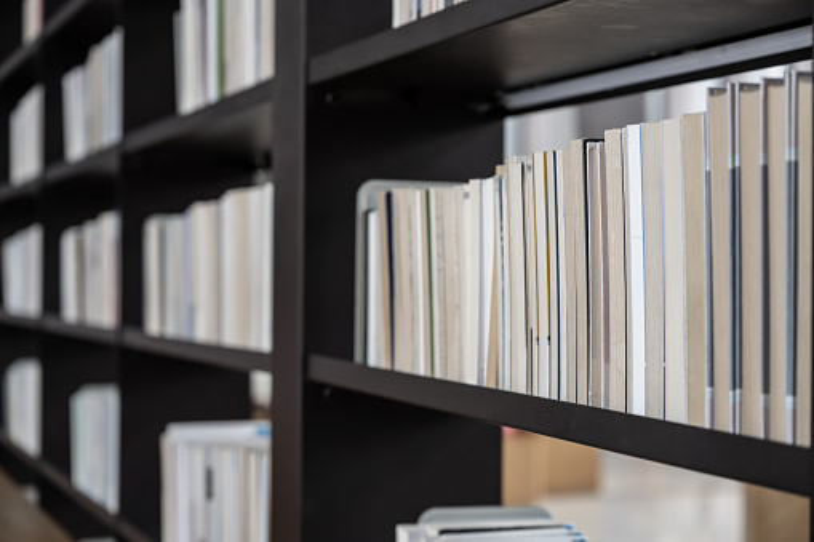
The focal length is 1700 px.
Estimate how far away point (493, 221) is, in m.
1.481
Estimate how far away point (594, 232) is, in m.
1.347
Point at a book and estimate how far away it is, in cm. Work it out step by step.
Position in the image: (805, 245)
Edges: (798, 72), (805, 443)
Size in the image = sqrt((805 - 798)**2 + (443 - 72)**2) = 371 px
Actual size ~ 24.9 cm
Distance = focal length * actual size / size in the image = 1700 * 24.9 / 371 = 114.1 cm
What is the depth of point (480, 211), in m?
1.504
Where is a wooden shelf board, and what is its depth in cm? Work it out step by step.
Position in the image: (587, 427)
Edges: (309, 365), (808, 475)
Size in the image = sqrt((808 - 309)**2 + (475 - 365)**2) = 511 px
Actual size ~ 38.3 cm
Distance = focal length * actual size / size in the image = 1700 * 38.3 / 511 = 127.4 cm
